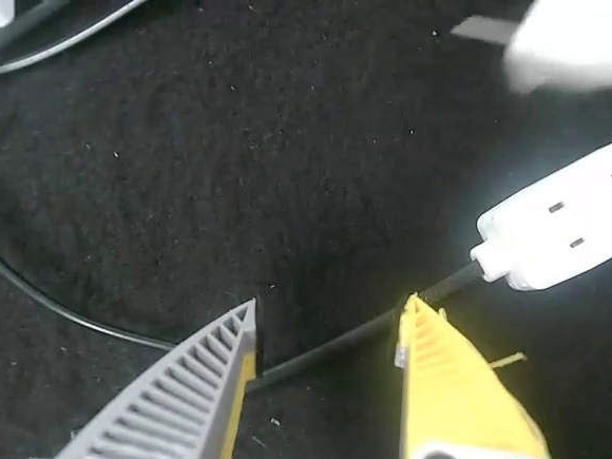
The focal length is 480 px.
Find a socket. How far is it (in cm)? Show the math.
Location: (572, 233)
Edges: (542, 178), (590, 270)
Span in pixels = √((590 - 542)² + (270 - 178)²) = 104 px
True span ≈ 3.0 cm
Distance from the camera = focal length · true span / span in pixels = 480 · 3.0 / 104 = 13.8 cm
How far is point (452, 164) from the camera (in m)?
0.161
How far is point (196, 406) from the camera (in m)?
0.087
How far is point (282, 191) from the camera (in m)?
0.159
